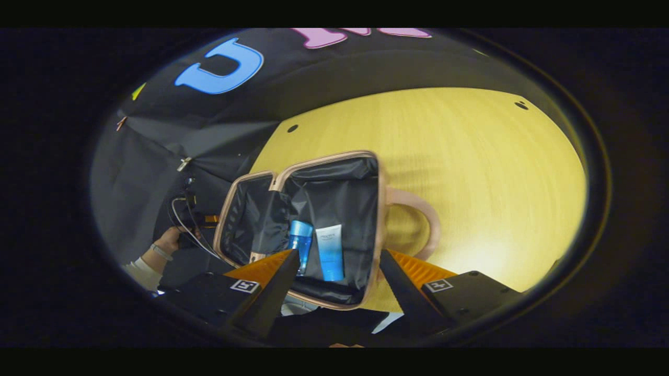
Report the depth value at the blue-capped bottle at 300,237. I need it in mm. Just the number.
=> 288
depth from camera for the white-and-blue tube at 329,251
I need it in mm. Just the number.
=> 267
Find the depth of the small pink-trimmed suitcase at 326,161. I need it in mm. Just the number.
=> 288
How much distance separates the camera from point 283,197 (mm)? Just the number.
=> 320
